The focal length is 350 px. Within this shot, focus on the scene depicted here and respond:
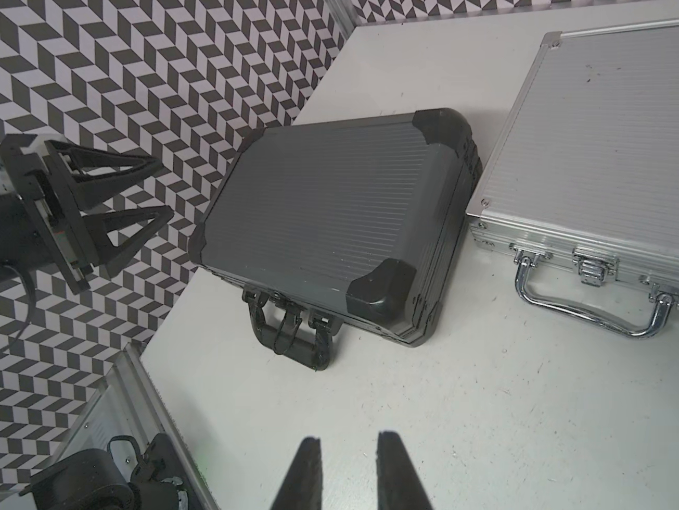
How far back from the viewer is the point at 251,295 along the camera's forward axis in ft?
1.327

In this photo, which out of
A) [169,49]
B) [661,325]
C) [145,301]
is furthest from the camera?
[145,301]

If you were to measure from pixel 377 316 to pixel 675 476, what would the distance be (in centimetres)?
20.6

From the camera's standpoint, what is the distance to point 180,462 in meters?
0.411

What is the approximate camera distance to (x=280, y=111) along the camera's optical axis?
65.0cm

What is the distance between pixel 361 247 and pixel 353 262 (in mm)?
15

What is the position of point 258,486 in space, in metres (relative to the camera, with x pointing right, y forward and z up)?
(-0.086, 0.365, -0.224)

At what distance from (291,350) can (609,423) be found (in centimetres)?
26.7

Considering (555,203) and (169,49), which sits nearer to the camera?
(555,203)

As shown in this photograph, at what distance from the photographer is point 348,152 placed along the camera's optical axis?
369mm

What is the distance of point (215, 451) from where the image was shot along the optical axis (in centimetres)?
40.6

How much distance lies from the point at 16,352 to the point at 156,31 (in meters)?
0.480

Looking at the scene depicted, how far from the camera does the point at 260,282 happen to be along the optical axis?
359mm

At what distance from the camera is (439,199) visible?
1.024 ft

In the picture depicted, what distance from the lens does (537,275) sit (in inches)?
13.07

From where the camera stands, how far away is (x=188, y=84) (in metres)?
0.523

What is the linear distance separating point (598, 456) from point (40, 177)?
17.32 inches

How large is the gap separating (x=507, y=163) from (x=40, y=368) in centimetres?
67.7

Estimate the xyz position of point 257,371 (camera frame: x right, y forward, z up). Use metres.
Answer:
(-0.101, 0.427, -0.133)

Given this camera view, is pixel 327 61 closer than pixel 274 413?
No

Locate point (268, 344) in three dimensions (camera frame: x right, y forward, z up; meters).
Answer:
(-0.081, 0.392, -0.093)

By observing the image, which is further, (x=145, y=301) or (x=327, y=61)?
(x=327, y=61)

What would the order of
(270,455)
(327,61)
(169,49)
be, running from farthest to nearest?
(327,61)
(169,49)
(270,455)
